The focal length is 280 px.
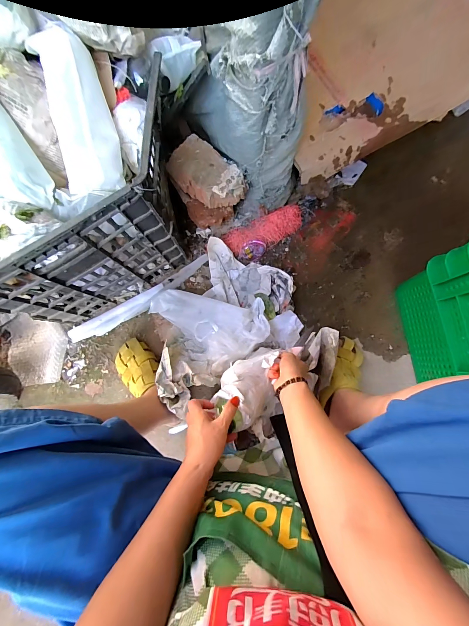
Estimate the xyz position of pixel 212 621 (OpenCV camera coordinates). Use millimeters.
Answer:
(-18, 254, 231)

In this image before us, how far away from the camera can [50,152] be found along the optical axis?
53.8 cm

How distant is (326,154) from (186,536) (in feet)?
2.571

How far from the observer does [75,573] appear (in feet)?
1.016

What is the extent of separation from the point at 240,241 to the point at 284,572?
2.180 ft

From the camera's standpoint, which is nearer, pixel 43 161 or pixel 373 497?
pixel 373 497

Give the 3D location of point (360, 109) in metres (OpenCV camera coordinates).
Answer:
(0.322, -0.519, 0.712)

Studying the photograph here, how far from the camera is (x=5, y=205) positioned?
0.462 m

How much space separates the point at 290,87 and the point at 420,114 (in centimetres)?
45.3

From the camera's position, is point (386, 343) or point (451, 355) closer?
point (451, 355)

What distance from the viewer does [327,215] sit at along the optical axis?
2.612 ft

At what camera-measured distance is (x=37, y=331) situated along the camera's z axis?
78.9 centimetres

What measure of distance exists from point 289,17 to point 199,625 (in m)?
0.623

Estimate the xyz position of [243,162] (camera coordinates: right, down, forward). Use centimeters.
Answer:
(2.1, -34.6, 64.4)

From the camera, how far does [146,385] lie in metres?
0.685

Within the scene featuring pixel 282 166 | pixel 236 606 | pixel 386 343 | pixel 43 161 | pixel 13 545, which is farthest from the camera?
pixel 386 343

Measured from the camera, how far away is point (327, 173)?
689 millimetres

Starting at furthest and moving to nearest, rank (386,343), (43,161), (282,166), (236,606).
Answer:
(386,343) → (282,166) → (43,161) → (236,606)

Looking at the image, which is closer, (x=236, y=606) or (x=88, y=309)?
(x=236, y=606)

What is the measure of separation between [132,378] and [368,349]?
0.621 metres

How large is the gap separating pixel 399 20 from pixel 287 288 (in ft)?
2.409

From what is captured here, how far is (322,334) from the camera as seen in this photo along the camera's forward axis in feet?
2.323

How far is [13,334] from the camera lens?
81.2cm
